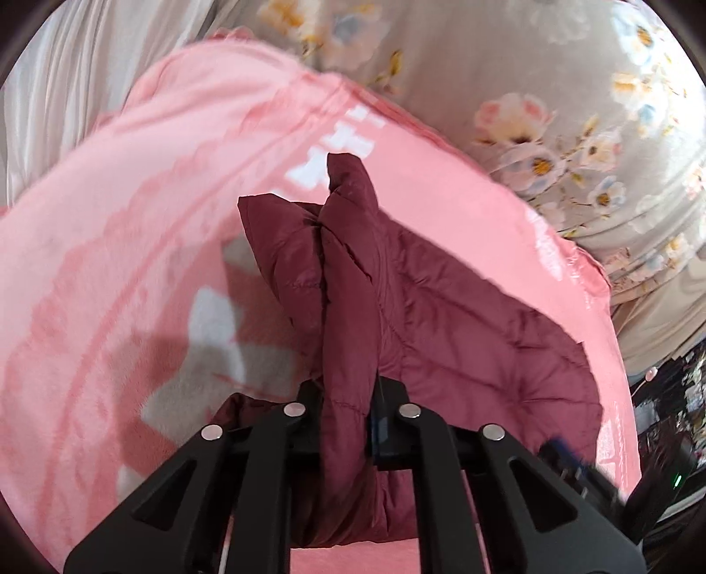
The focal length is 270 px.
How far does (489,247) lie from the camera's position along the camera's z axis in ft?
1.480

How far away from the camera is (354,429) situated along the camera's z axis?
0.074 m

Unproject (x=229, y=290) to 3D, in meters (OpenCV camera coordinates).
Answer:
(-0.097, 0.004, 0.199)

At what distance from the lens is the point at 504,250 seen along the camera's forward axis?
0.473 metres

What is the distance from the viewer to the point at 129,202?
194 mm

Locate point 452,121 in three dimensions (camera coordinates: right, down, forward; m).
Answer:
(0.245, -0.401, 0.544)

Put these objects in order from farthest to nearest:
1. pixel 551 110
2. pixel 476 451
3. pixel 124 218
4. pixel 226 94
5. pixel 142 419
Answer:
pixel 551 110 > pixel 226 94 > pixel 124 218 > pixel 142 419 > pixel 476 451

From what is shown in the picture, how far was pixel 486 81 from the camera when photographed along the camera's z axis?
415 mm

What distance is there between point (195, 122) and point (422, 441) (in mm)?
446

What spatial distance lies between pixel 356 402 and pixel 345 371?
0.012 meters

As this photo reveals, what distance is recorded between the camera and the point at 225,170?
280 millimetres

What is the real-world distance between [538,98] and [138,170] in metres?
0.754

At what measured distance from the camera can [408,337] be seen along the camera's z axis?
21.1cm

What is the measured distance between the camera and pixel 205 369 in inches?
6.21

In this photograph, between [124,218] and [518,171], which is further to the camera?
[518,171]

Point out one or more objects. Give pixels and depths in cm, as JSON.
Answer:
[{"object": "jacket", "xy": [349, 274], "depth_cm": 11.1}]

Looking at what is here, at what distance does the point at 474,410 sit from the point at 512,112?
0.632 m

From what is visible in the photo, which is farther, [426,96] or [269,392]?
[426,96]
